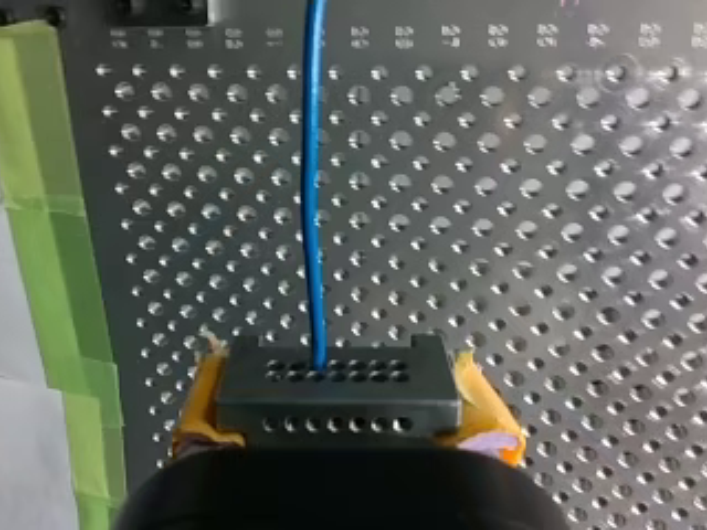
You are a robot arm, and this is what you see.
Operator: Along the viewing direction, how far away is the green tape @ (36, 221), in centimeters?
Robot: about 37.4 centimeters
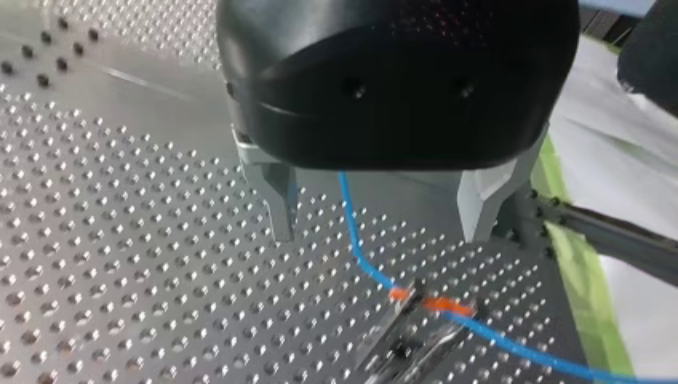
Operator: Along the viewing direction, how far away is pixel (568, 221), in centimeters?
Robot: about 55.9 centimeters
